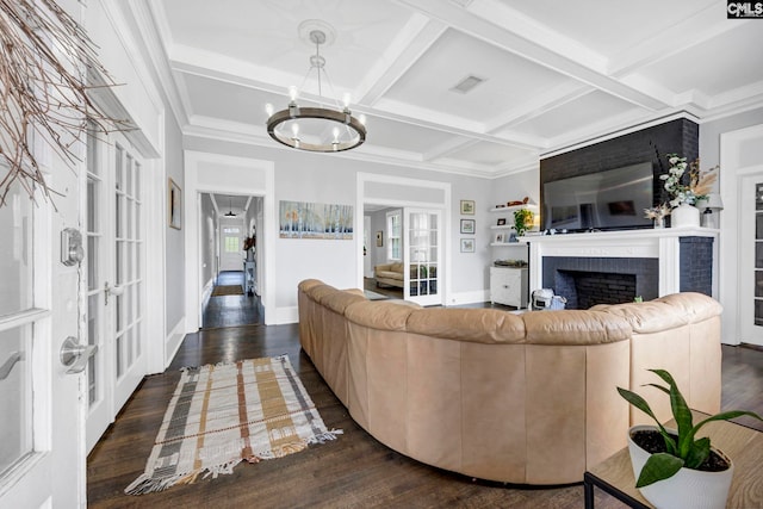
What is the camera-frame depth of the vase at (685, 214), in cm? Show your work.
Edges: (670, 216), (700, 216)
True size parallel to the image plane ~ 33.2 cm
Size in the image = 700 - 670 = 30 px
Focal length ~ 330 px
Distance = focal length * true size / size in the image = 330 * 33.2 / 30 = 365.2 cm
